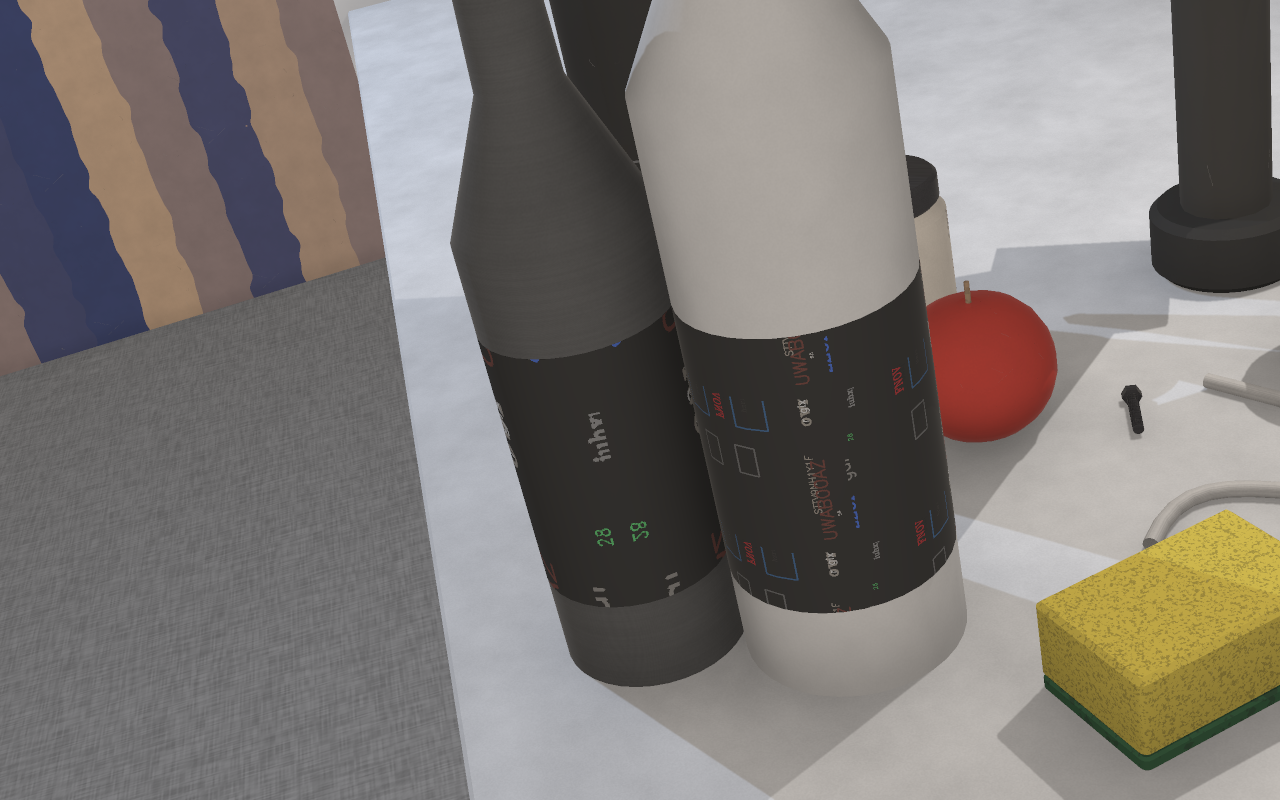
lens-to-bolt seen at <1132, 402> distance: 72 cm
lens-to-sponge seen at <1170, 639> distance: 54 cm
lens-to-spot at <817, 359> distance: 53 cm
